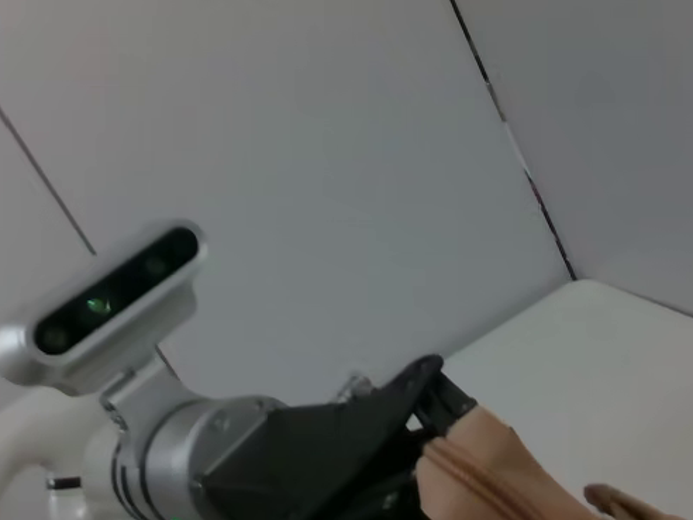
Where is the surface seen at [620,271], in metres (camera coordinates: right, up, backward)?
(0.255, -0.011, -0.787)

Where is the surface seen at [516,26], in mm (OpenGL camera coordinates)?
(142, 195, -711)

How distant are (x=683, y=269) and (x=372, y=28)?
349 mm

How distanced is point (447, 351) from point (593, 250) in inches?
7.20

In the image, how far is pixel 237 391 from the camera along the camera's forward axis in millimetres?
827

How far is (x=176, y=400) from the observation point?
1.040 feet

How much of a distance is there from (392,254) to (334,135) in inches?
5.17

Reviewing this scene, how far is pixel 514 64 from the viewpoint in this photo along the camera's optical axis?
0.75m

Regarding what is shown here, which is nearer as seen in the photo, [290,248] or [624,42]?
[624,42]

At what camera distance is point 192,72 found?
0.75 meters

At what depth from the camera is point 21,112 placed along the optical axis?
0.72 m

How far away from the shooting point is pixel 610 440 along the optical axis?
64.1 cm

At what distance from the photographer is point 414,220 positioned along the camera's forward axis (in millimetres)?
841

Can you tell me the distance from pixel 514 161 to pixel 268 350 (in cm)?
31.0

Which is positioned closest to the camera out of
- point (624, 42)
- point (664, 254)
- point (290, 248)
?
point (624, 42)

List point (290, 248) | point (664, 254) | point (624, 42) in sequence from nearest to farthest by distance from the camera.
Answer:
point (624, 42), point (664, 254), point (290, 248)

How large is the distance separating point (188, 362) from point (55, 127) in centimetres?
24.1

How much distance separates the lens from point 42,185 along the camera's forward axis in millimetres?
736

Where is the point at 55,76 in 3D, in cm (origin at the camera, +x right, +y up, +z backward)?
(-24.0, 15.2, -72.1)

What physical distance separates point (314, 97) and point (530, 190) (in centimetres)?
24.6

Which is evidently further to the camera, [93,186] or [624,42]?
[93,186]

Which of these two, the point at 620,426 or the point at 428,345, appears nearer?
the point at 620,426

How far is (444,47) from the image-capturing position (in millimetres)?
811
